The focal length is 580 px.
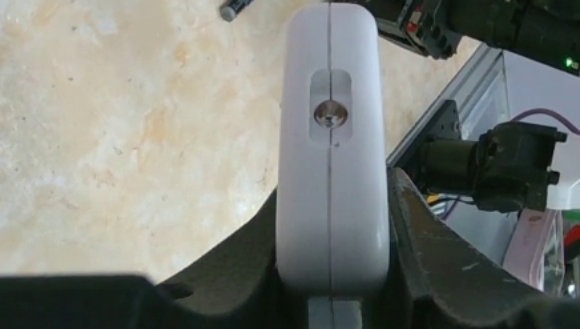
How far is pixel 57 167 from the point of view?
0.308 metres

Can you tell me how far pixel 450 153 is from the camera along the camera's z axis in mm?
609

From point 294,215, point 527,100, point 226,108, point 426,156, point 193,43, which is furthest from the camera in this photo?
point 527,100

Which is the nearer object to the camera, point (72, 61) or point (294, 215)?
point (294, 215)

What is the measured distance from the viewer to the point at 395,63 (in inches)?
23.10

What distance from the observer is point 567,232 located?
1168mm

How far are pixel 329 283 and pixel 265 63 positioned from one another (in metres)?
0.351

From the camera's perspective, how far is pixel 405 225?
111mm

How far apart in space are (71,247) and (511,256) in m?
0.793

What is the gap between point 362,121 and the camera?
9.1cm

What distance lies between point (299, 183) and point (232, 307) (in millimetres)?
23

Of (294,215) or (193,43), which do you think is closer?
(294,215)

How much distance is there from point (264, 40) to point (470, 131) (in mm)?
448

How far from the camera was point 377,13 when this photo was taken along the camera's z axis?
1.438ft

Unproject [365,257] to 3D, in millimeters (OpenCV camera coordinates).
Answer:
(11, 13, 84)

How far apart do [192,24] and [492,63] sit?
0.592 metres

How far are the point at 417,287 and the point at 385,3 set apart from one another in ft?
1.267

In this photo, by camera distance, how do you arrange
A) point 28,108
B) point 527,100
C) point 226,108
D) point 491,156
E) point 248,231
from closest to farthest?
point 248,231, point 28,108, point 226,108, point 491,156, point 527,100

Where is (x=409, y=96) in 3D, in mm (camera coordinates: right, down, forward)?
(131, -74, 618)

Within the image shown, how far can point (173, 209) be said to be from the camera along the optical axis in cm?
37.3

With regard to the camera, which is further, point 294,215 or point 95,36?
point 95,36

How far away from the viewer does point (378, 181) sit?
8.7cm

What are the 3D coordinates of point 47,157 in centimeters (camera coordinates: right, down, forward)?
(-12.1, -0.4, 30.3)
